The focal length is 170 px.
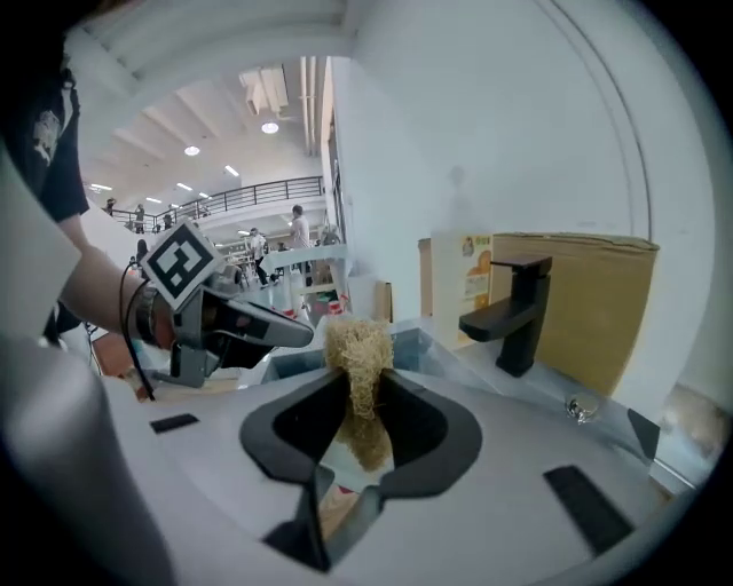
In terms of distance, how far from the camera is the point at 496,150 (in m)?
0.260

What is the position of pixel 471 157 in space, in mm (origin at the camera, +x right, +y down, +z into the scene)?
(260, -318, 329)

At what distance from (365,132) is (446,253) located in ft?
4.142

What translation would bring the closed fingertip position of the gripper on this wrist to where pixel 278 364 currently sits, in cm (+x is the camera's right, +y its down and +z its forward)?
(-18.2, 11.8, 22.5)

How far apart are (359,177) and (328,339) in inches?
60.52

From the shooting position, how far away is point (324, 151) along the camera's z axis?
14.906 ft

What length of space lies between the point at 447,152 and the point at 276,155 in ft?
21.344

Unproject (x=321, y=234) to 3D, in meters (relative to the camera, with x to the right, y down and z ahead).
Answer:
(-1.345, -1.547, 4.949)

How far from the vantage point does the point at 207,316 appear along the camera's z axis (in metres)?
0.127

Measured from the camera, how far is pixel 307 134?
13.691 ft

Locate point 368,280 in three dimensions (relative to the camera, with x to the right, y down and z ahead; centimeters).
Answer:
(1.3, -3.4, 120.1)

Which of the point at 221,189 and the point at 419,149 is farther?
the point at 221,189

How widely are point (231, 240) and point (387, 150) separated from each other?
6.406 metres

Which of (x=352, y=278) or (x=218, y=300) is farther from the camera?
(x=352, y=278)

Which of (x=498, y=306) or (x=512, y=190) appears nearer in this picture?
(x=498, y=306)

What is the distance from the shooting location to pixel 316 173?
505.8cm

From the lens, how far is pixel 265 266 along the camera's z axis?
3.678ft

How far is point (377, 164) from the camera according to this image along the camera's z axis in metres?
0.909

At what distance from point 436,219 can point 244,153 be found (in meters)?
6.913

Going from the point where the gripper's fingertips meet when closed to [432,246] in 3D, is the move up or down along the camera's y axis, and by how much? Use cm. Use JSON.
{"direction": "up", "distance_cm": 12.3}

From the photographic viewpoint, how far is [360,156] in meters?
1.201

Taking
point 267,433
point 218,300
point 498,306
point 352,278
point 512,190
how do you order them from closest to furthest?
1. point 267,433
2. point 218,300
3. point 498,306
4. point 512,190
5. point 352,278

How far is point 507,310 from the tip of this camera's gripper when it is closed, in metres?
0.184

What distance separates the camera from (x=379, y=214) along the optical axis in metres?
1.015

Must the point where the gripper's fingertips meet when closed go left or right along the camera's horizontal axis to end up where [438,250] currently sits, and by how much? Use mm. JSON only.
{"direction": "right", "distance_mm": 130}

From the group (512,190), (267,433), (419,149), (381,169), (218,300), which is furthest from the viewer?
(381,169)

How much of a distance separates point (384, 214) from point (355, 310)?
674mm
